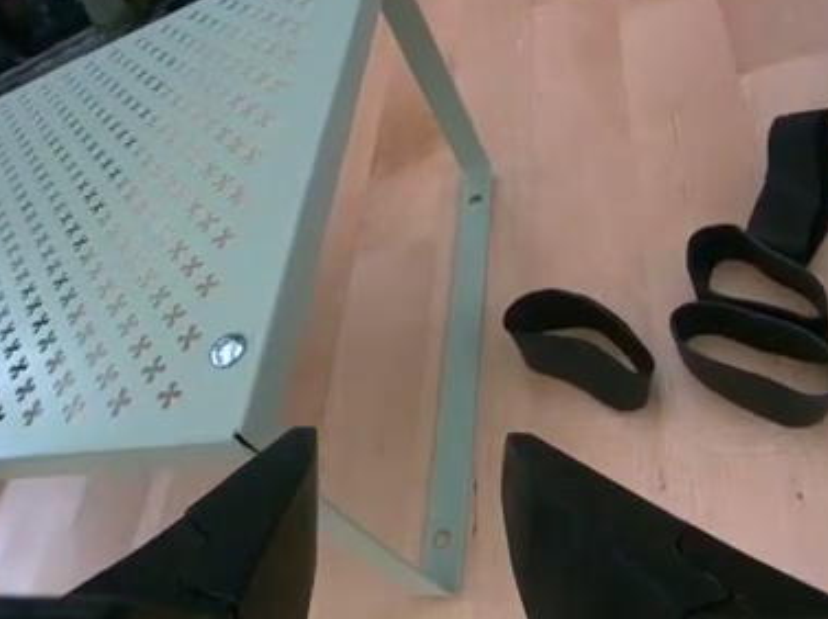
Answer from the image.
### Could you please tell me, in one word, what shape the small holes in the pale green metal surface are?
Crosses

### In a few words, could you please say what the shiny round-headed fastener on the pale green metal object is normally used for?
Holding parts together

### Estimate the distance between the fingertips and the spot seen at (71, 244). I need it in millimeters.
168 mm

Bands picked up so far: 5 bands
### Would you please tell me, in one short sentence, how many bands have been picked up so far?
So far, 5 bands have been picked up.

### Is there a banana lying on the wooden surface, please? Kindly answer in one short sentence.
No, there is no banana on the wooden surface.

